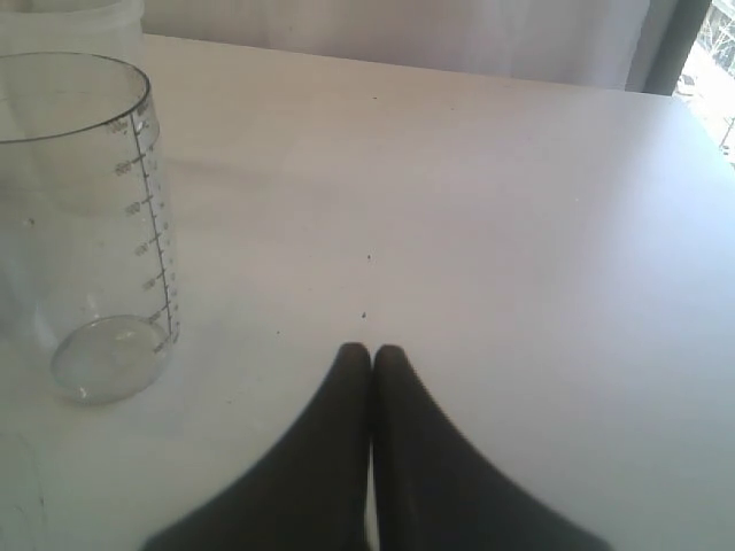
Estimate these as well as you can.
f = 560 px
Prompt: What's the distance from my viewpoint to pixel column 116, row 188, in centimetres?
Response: 21.0 centimetres.

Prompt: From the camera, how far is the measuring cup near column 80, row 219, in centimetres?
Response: 20.5 centimetres.

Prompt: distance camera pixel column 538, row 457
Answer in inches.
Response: 9.6 inches.

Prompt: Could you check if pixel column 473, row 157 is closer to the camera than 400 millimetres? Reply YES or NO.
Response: NO.

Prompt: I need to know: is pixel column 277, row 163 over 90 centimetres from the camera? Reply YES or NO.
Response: NO.

